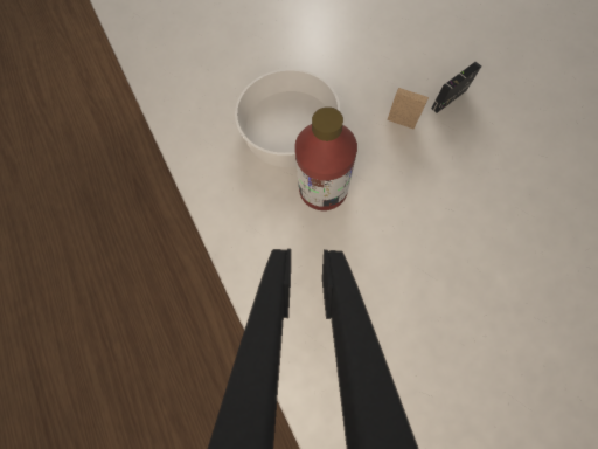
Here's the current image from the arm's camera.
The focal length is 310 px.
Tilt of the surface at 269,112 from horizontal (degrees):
0
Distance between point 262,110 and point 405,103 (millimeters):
208
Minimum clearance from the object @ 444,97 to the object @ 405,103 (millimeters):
35
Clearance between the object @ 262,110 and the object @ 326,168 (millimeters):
6
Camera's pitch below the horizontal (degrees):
70
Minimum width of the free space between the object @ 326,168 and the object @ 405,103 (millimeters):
113
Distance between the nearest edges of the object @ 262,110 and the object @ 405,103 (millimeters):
73
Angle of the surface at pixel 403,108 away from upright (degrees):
0
